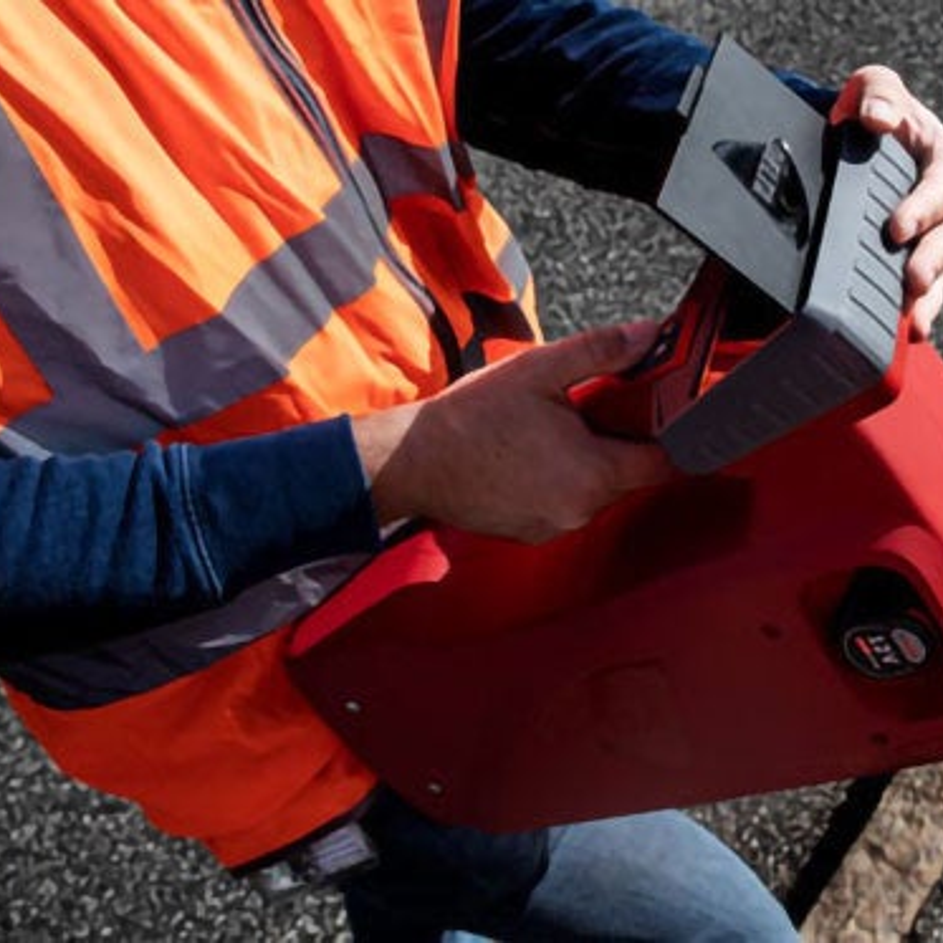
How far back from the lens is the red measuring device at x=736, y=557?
128.2 centimeters.
